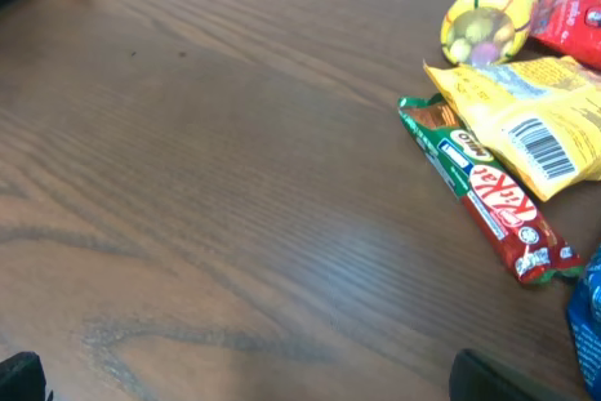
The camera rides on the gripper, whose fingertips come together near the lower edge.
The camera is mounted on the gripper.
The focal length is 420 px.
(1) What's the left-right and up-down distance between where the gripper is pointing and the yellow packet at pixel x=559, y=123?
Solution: Right by 17.1 cm, up by 3.1 cm.
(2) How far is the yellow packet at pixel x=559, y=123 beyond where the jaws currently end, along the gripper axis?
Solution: 15.7 cm.
